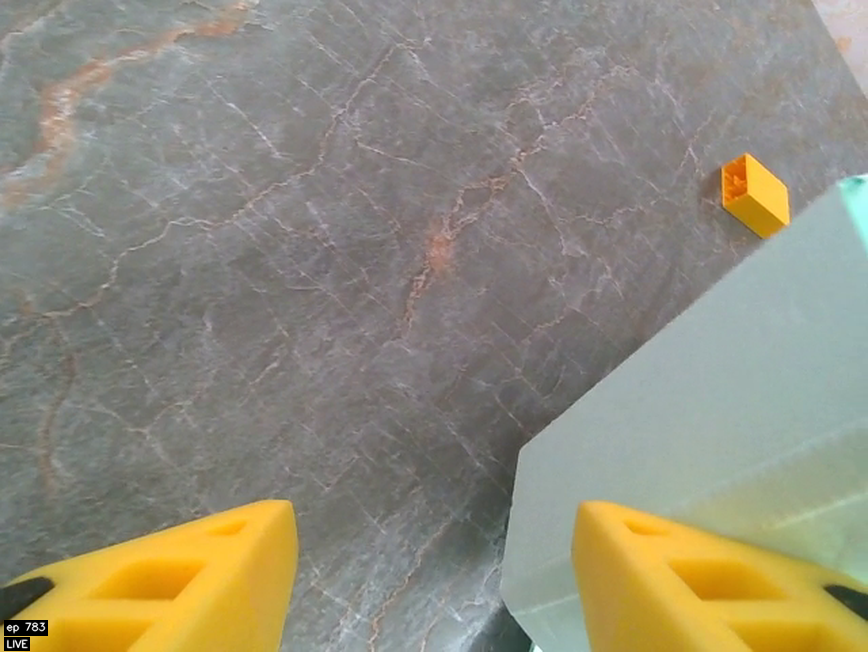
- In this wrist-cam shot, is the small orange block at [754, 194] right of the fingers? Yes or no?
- yes
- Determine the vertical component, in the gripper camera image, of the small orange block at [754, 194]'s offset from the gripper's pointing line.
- up 11 millimeters
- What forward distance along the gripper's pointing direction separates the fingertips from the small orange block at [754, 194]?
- around 226 millimeters
